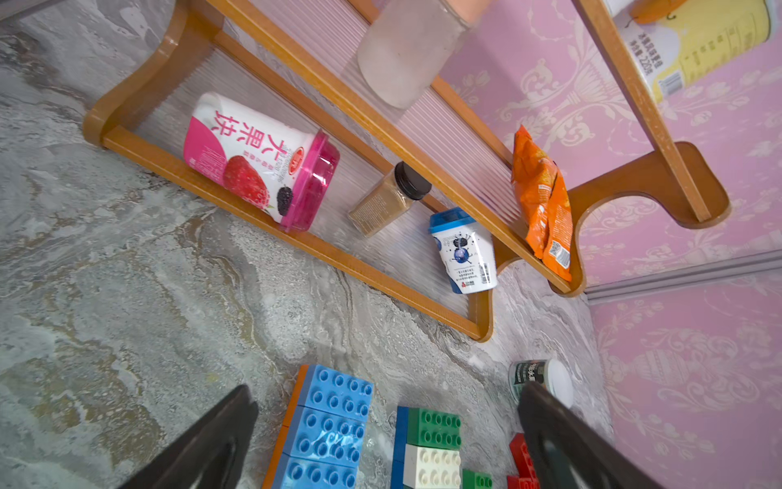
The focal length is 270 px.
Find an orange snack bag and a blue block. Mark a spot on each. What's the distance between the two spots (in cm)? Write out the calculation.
Orange snack bag: pixel (539, 182), depth ~ 29.8 cm
Blue block: pixel (324, 437), depth ~ 22.8 cm
Offset across the image ~ 30.3 cm
Depth offset = 29.8 - 22.8 = 7.0 cm
Total distance = sqrt(offset across the image**2 + depth offset**2) = sqrt(30.3**2 + 7.0**2) = 31.1 cm
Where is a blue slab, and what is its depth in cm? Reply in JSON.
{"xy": [291, 471], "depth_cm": 20.3}
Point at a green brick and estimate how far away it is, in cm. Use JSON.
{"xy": [433, 426], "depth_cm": 29.8}
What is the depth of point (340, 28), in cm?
23.4
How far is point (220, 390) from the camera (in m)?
0.227
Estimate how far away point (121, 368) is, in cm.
19.7
